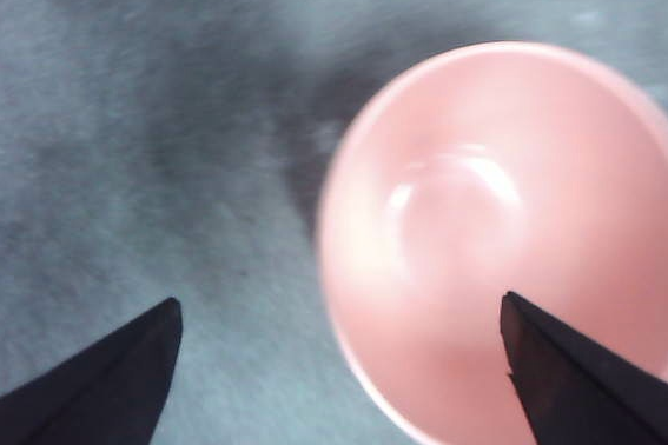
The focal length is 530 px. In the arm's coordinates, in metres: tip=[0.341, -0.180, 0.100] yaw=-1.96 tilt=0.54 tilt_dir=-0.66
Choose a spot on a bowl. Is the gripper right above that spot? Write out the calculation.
Bowl: pixel (506, 166)
Where the gripper would land: (333, 304)
Gap right in the image: about 0.072 m
Gap up in the image: about 0.048 m
Image right, in the arm's axes = (cos(yaw), sin(yaw)) = (cos(-1.96), sin(-1.96)) = (-0.379, -0.925)
Image up, in the arm's axes = (-sin(yaw), cos(yaw)) = (0.925, -0.379)
Move = gap right * image right + gap up * image up = 0.072 * (-0.379, -0.925) + 0.048 * (0.925, -0.379) = (0.017, -0.085) m
Target = tip + move = (0.341, -0.180) + (0.017, -0.085) = (0.358, -0.265) m
Length of the move = sqrt(0.017^2 + (-0.085)^2) = 0.087 m
Lined up (within 0.02 m)? 0.087 >= 0.02, so no
